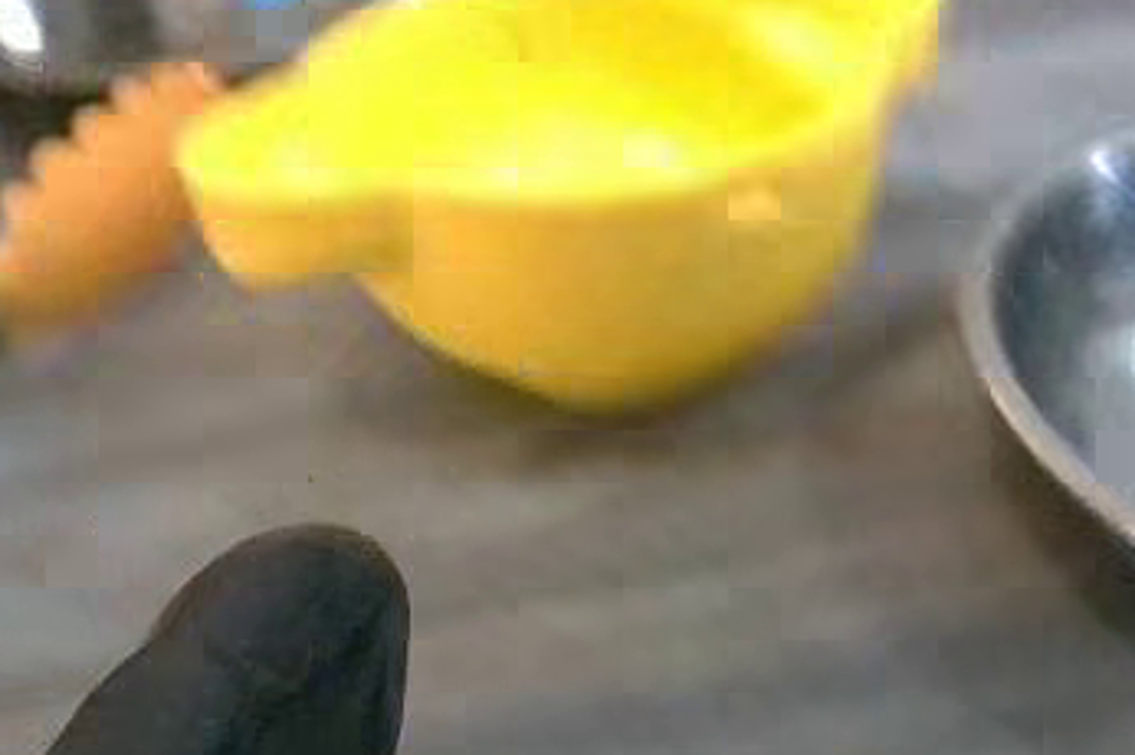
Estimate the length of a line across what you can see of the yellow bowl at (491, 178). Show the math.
True span: about 10.9 cm
Edge pixels: (188, 178), (880, 178)
Span in pixels = 880 - 188 = 692 px
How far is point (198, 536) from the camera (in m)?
0.223
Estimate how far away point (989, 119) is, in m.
0.320
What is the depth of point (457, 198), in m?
0.197
